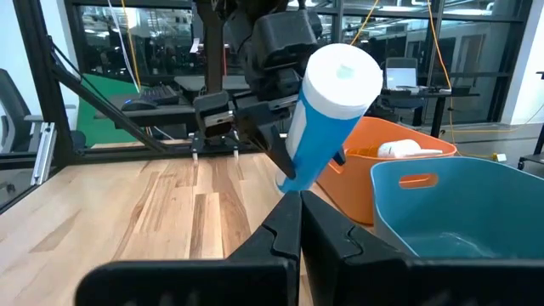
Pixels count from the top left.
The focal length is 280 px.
The camera is separated from the surface at (x=74, y=256) by 361 millimeters.
The camera is separated from the surface at (x=350, y=213) by 451 millimeters.
The camera is separated from the surface at (x=352, y=115) by 172 millimeters.
The camera is separated from the surface at (x=326, y=173) by 512 millimeters.
The camera is separated from the surface at (x=183, y=113) by 1066 millimeters.
